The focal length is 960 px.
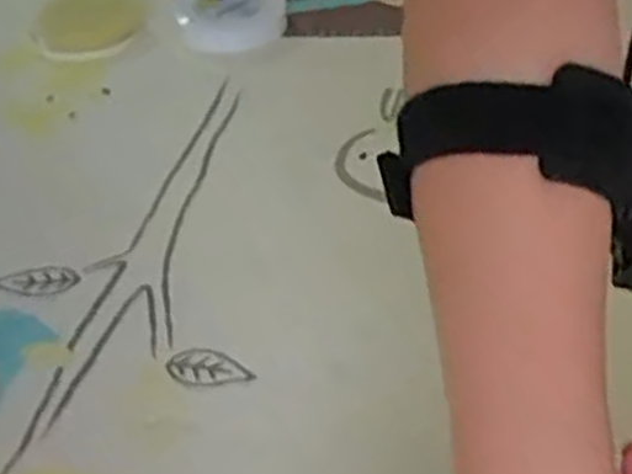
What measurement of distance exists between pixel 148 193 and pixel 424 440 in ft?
1.09

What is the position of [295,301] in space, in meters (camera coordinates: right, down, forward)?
(-0.013, 0.039, 0.587)

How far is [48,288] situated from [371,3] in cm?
44.4

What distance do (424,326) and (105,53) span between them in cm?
42.9

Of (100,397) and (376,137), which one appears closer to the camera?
(100,397)

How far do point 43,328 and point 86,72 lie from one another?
30.7 cm

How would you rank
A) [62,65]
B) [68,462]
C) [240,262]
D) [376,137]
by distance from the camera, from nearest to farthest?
[68,462]
[240,262]
[376,137]
[62,65]

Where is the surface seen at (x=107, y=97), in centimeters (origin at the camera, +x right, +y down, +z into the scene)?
(-17.1, -11.4, 79.2)

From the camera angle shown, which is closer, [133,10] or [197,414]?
[197,414]

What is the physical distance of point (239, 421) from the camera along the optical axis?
51.8 centimetres

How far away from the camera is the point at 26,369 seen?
1.819 ft

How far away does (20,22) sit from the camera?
1025 millimetres

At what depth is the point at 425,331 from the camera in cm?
55.2

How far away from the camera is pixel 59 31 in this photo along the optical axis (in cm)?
85.1

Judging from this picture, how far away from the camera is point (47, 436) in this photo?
0.51m

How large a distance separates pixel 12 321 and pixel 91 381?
0.07m

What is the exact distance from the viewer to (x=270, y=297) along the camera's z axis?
1.936ft

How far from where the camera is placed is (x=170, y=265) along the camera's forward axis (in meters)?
0.62

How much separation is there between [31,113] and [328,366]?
1.209 feet

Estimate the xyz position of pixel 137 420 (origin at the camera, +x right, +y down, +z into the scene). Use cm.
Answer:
(-9.8, 10.1, 52.3)

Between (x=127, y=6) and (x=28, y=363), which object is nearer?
(x=28, y=363)

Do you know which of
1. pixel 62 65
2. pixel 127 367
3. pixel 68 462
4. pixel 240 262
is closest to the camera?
pixel 68 462

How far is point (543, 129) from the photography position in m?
0.28
